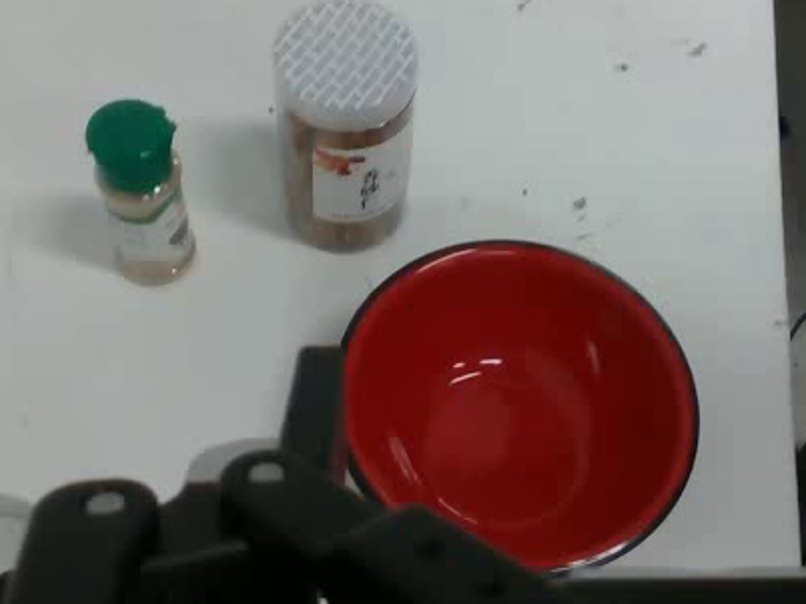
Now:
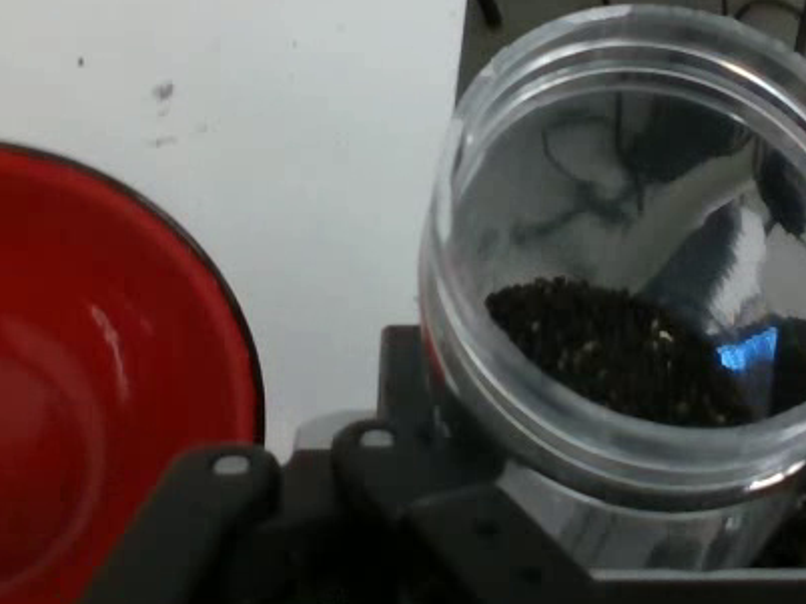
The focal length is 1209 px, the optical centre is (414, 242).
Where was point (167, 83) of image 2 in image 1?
[581, 198]
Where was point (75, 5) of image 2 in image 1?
[514, 157]
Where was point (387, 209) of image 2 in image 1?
[745, 264]
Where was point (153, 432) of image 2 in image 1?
[619, 414]
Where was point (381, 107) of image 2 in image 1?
[728, 195]
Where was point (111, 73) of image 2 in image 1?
[544, 197]
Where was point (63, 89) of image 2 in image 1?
[516, 211]
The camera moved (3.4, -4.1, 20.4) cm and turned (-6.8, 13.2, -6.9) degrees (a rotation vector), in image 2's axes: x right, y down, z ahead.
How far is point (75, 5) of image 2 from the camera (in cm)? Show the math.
Match in image 1: (514, 157)
Lens distortion: small
Without the rotation = (514, 157) rotated by (6.8, -13.2, 6.9) degrees = (252, 6)
Shift in x = 252 - 75 = 177 px
Pixels from centre = 252 - 414 = -162 px
Depth = (focal length * move right - pixels from centre * move ahead) / shift = (1209 * 3.4 - (-162) * 20.4) / 177 = (4110.6 - (-3304.8)) / 177 = 7415.4 / 177 = 41.9 cm
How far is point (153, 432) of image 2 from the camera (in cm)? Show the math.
Match in image 1: (619, 414)
Lens distortion: small
Without the rotation = (619, 414) rotated by (6.8, -13.2, 6.9) degrees = (325, 274)
Shift in x = 325 - 153 = 172 px
Pixels from centre = 325 - 414 = -89 px
Depth = (focal length * move right - pixels from centre * move ahead) / shift = (1209 * 3.4 - (-89) * 20.4) / 172 = (4110.6 - (-1815.6)) / 172 = 5926.2 / 172 = 34.5 cm
